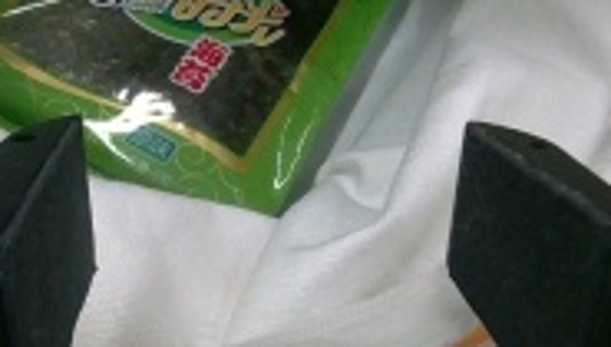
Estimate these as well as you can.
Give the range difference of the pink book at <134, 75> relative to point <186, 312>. no pink book in view
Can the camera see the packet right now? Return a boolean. true
